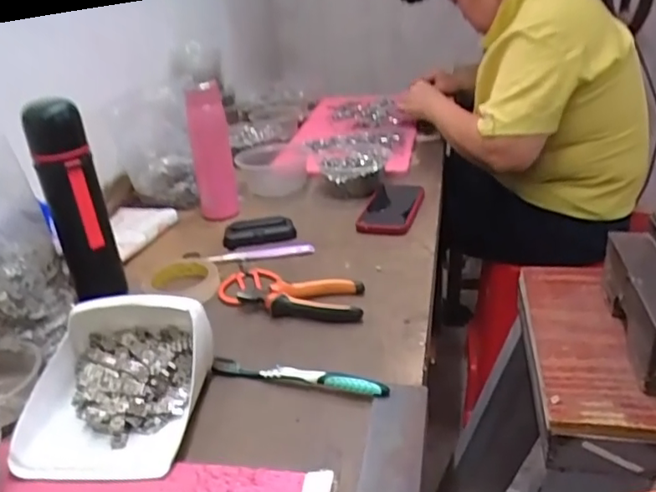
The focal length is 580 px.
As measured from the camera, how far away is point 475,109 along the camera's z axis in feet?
3.636

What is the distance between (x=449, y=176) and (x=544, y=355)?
568 mm

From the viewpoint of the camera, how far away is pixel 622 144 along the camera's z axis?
110.6cm

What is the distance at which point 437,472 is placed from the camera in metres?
1.393

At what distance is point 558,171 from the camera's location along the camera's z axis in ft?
3.685

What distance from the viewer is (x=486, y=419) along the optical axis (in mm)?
922

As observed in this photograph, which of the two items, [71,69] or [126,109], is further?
[71,69]

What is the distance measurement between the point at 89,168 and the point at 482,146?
701mm

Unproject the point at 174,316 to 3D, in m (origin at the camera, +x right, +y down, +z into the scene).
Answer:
(-0.161, 0.074, 0.608)

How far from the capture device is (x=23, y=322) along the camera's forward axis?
2.026 feet

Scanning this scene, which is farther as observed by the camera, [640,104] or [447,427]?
[447,427]

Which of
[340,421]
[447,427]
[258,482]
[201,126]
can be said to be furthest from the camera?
[447,427]

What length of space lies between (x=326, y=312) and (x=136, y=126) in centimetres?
53.7

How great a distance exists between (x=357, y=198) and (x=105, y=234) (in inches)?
16.95

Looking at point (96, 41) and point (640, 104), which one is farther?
point (96, 41)

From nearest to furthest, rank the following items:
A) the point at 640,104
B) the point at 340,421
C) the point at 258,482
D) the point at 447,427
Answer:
the point at 258,482 < the point at 340,421 < the point at 640,104 < the point at 447,427

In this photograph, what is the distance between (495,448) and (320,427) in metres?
0.548

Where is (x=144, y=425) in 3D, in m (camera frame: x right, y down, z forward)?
(-0.168, 0.164, 0.530)

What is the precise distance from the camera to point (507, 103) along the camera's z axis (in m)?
1.078

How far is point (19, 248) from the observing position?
63.0cm

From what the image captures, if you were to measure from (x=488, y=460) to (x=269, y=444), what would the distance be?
0.594 metres

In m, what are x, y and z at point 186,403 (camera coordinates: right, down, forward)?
(-0.133, 0.148, 0.544)

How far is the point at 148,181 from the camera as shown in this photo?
1.006 meters
